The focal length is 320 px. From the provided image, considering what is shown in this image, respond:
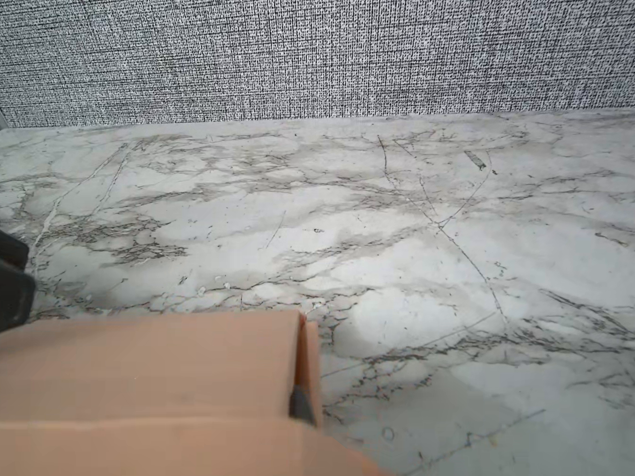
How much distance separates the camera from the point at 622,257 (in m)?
0.243

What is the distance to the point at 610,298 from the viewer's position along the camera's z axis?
8.49 inches

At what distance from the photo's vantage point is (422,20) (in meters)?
0.437

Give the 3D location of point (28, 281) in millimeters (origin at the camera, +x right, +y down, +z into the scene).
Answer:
(-119, 17, 120)

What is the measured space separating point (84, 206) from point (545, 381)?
422 mm

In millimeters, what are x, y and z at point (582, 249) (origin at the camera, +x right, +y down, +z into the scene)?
(193, 8, 251)

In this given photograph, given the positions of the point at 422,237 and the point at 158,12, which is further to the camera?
the point at 158,12

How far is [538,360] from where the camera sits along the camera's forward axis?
0.184 m

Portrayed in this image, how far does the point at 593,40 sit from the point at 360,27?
291mm

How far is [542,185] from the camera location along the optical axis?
31.8 centimetres

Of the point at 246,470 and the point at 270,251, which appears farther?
the point at 270,251

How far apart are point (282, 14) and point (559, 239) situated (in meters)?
0.434

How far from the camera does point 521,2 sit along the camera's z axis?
16.34 inches

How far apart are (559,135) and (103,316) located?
508 mm

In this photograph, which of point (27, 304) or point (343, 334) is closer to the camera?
point (27, 304)

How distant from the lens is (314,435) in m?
0.069

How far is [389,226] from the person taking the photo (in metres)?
0.282
